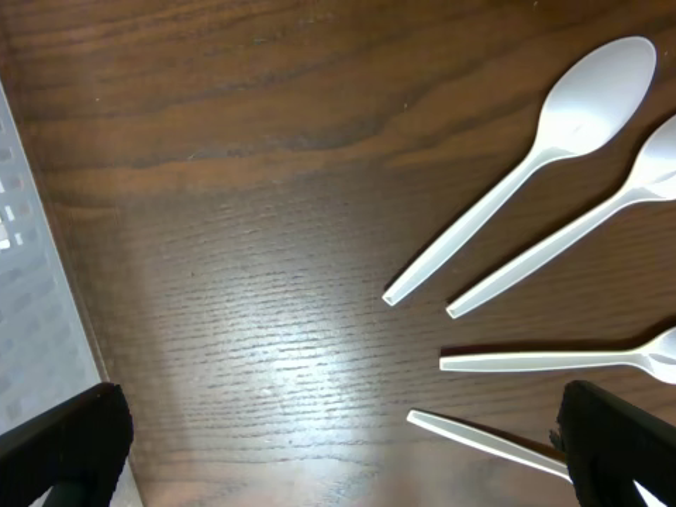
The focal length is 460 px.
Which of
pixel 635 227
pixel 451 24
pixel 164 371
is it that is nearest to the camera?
pixel 451 24

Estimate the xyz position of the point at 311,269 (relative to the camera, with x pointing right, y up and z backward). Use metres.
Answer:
(-0.014, -0.008, -0.241)

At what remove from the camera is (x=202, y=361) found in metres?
0.261

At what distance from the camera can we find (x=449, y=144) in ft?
0.714

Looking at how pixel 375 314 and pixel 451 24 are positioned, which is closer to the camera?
pixel 451 24

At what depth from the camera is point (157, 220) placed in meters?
0.237

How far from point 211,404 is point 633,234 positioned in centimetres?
24.6

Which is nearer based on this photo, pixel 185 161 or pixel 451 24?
pixel 451 24

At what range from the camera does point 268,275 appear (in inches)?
9.57

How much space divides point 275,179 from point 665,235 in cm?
19.5

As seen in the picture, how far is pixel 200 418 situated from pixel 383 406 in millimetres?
110

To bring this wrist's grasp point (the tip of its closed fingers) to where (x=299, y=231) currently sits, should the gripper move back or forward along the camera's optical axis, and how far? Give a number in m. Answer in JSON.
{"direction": "forward", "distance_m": 0.140}

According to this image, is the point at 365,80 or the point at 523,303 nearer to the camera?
the point at 365,80

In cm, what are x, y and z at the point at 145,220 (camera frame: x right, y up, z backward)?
(-10.0, 1.7, -23.7)

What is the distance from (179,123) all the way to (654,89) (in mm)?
221

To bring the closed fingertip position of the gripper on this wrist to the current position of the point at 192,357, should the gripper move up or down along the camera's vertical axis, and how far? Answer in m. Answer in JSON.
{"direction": "down", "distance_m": 0.025}

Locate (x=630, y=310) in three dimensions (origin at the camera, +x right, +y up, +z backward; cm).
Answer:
(15.2, -3.0, -23.7)

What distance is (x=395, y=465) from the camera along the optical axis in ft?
0.904

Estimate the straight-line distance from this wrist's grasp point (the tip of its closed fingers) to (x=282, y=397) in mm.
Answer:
181

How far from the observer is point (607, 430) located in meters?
0.079

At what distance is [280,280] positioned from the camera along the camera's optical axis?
24.4 cm

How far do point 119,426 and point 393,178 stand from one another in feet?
0.547

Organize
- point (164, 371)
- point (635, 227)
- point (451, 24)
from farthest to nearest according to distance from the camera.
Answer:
point (164, 371)
point (635, 227)
point (451, 24)

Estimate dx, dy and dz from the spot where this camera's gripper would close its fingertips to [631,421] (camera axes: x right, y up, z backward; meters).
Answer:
(0.048, 0.007, 0.021)

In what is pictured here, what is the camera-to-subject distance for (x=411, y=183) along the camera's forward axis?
224 millimetres

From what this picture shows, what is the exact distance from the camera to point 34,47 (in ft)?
0.702

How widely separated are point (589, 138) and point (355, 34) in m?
0.117
